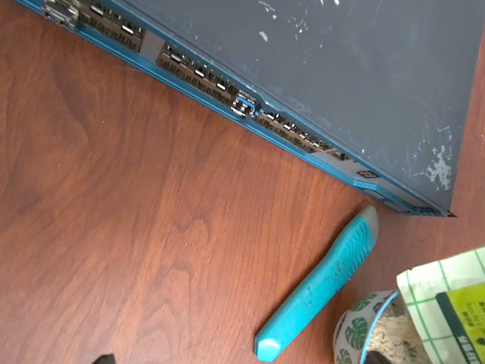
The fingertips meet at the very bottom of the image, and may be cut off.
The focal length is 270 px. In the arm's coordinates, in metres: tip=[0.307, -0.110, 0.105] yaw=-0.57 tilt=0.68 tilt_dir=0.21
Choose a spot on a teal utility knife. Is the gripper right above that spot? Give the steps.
Teal utility knife: pixel (318, 289)
Going straight down, the gripper lands at: (171, 290)
Offset right in the picture ≈ 0.113 m
Offset up in the picture ≈ -0.013 m
Picture right, in the arm's axes = (cos(yaw), sin(yaw)) = (cos(-0.57), sin(-0.57)) = (0.842, -0.540)
Picture up, in the arm's axes = (-sin(yaw), cos(yaw)) = (0.540, 0.842)
Move = offset right · picture right + offset up · picture up = 0.113 · (0.842, -0.540) + (-0.013) · (0.540, 0.842) = (0.088, -0.072) m
Goal = tip + move = (0.307, -0.110) + (0.088, -0.072) = (0.395, -0.182) m
Length of the move = √(0.088² + (-0.072)²) = 0.114 m
Lined up (within 0.02 m)? 0.114 ≥ 0.02, so no
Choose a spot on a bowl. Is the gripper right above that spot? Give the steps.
Bowl: pixel (353, 336)
Going straight down, the gripper lands at: (171, 290)
Offset right in the picture ≈ 0.125 m
Offset up in the picture ≈ -0.042 m
Picture right, in the arm's axes = (cos(yaw), sin(yaw)) = (cos(-0.57), sin(-0.57)) = (0.842, -0.540)
Picture up, in the arm's axes = (-sin(yaw), cos(yaw)) = (0.540, 0.842)
Move = offset right · picture right + offset up · picture up = 0.125 · (0.842, -0.540) + (-0.042) · (0.540, 0.842) = (0.083, -0.103) m
Goal = tip + move = (0.307, -0.110) + (0.083, -0.103) = (0.390, -0.213) m
Length of the move = √(0.083² + (-0.103)²) = 0.132 m
Lined up (within 0.02 m)? 0.132 ≥ 0.02, so no
